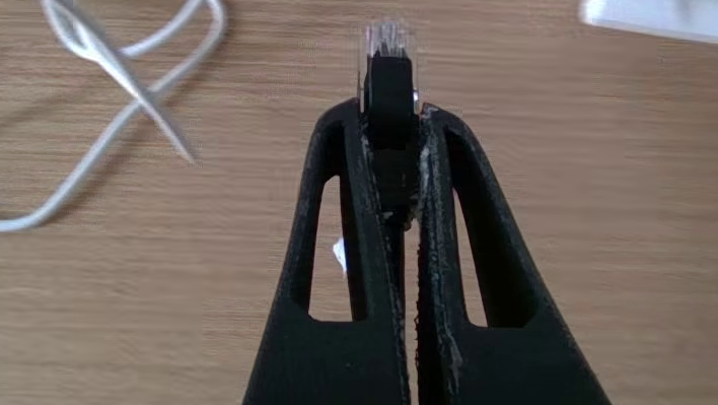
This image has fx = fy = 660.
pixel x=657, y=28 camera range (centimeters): 18.6
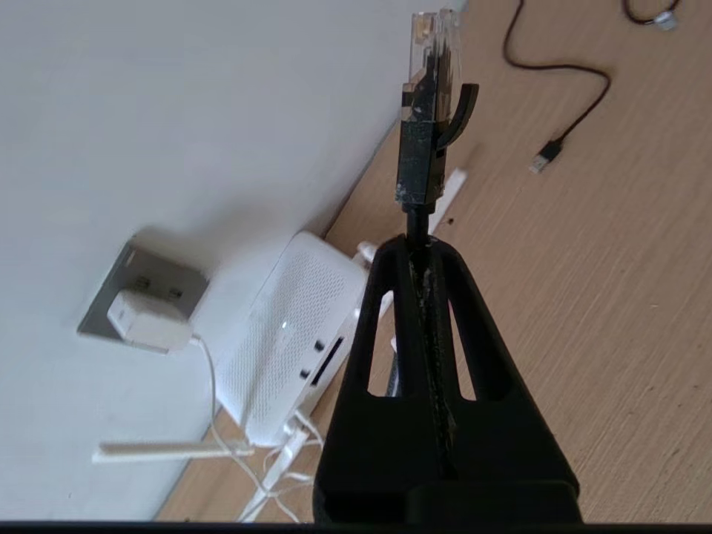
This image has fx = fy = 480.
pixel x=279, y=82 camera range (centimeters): 43.6
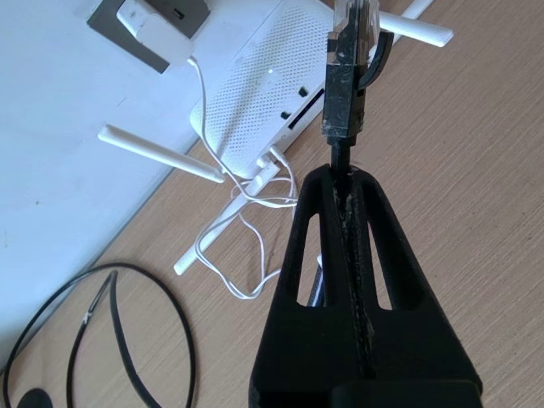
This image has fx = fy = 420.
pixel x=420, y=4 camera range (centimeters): 39.6
